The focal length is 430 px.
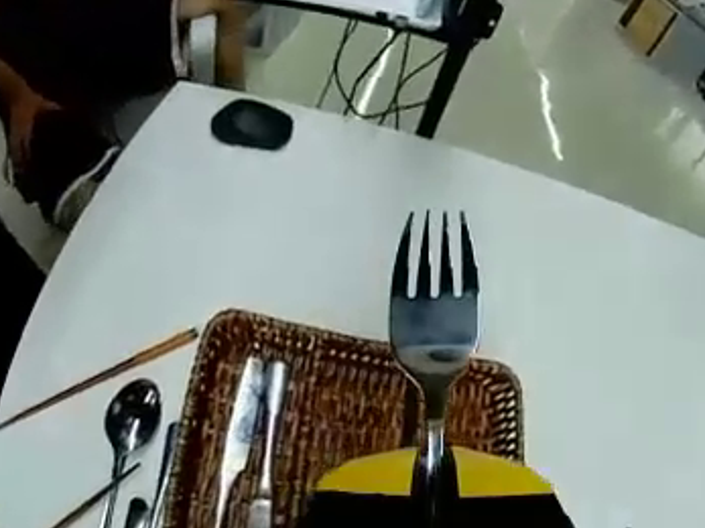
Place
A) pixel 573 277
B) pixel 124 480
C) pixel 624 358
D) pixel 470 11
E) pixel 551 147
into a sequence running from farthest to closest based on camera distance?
pixel 551 147, pixel 470 11, pixel 573 277, pixel 624 358, pixel 124 480

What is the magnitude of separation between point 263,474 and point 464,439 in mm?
170

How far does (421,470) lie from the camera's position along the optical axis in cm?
10.1

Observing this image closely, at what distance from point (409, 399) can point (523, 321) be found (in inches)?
6.44

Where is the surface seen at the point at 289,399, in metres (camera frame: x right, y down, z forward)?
(-0.054, 0.109, 0.336)

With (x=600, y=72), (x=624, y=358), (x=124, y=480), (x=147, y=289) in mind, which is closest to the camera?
(x=124, y=480)

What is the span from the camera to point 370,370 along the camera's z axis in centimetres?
35.9

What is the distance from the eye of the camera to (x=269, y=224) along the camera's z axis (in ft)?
1.43

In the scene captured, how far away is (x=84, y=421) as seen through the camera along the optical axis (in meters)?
0.29

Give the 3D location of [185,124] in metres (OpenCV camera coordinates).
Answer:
(-0.214, -0.170, 0.490)

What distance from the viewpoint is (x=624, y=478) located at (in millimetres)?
342

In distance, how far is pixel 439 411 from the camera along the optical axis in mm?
119

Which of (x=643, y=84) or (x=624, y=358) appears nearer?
(x=624, y=358)

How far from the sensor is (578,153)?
2.08 metres

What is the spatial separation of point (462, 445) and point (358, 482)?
274 mm

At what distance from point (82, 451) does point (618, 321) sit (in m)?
0.58

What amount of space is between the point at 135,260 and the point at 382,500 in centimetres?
37.1

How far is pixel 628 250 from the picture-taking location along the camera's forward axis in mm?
519

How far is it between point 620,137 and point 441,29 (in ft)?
8.19

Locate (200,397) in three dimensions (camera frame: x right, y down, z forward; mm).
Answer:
(-117, 98, 298)

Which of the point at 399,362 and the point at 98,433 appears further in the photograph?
the point at 98,433

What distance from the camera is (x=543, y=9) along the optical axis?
343.8cm
